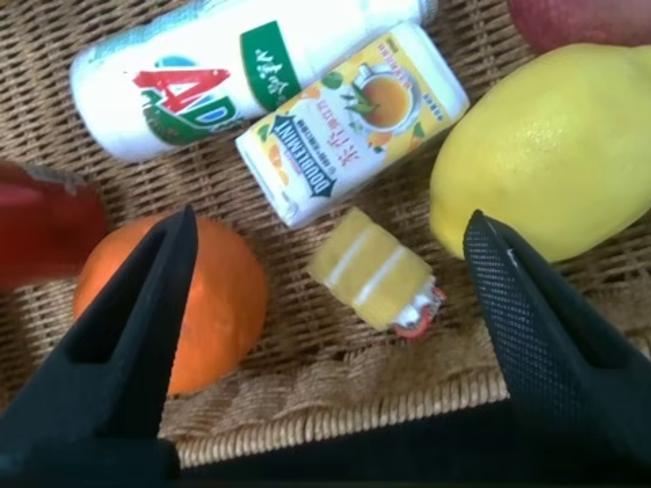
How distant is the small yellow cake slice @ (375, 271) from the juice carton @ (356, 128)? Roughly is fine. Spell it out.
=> fifty-six millimetres
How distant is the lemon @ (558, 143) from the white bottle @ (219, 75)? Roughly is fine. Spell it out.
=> one hundred eighteen millimetres
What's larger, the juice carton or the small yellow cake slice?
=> the juice carton
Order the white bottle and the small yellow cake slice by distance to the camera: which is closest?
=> the small yellow cake slice
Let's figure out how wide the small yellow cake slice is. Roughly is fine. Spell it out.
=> twenty-six millimetres
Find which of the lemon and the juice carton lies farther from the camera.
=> the juice carton
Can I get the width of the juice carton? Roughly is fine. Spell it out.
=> forty-one millimetres
